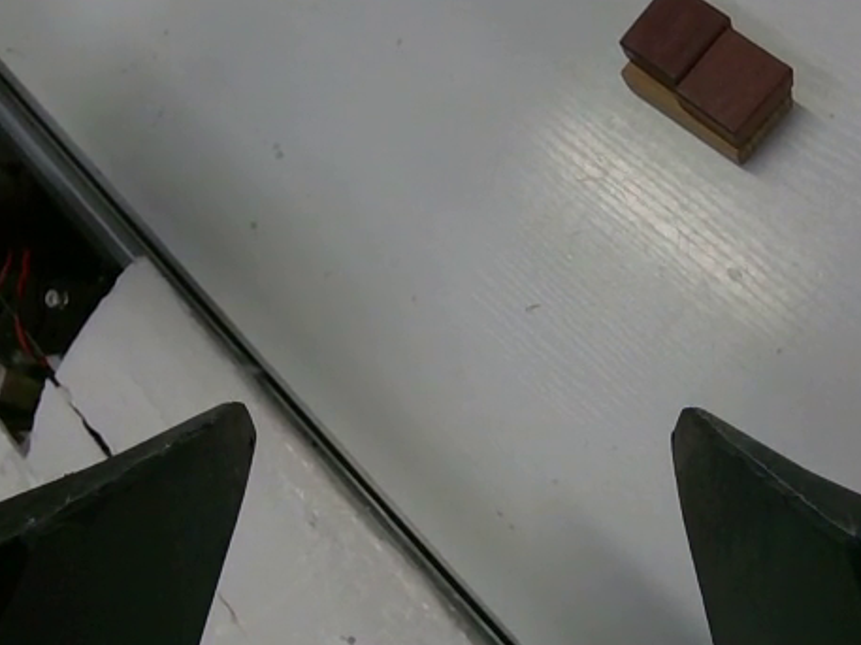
To be level with the brown block at (679, 27), the gripper must still advance 17.9 cm.
The brown block at (679, 27) is positioned to the gripper's right.
